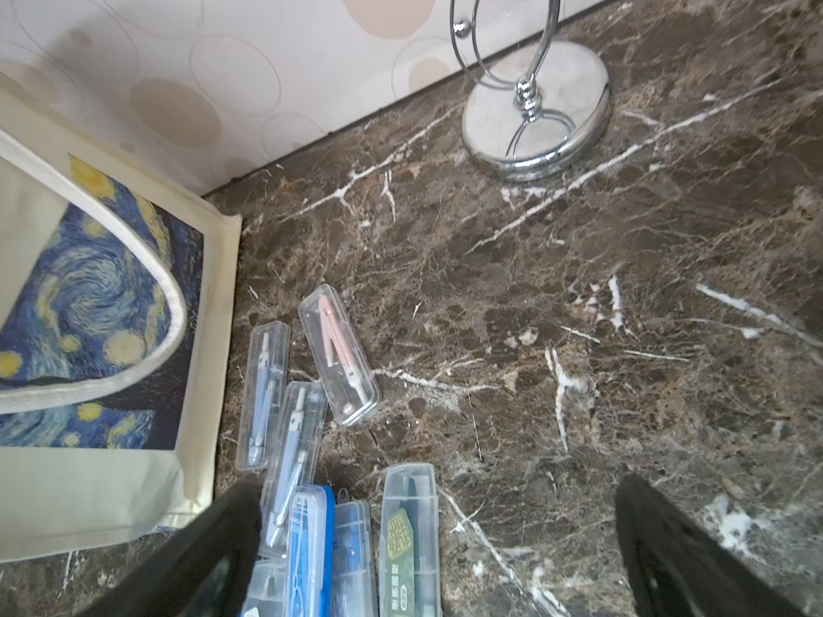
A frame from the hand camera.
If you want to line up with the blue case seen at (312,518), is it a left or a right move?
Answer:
Left
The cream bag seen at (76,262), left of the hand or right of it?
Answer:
Left
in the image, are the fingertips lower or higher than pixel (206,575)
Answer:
Higher
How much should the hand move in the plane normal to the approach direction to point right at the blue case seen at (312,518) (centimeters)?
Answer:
9.7 centimeters to the left, 18.7 centimeters down
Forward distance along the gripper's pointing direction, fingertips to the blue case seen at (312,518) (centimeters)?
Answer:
11.7 centimeters
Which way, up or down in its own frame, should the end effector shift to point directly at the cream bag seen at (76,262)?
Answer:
Down
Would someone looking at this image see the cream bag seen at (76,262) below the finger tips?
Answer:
No
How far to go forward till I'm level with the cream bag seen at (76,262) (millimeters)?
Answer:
204 millimeters
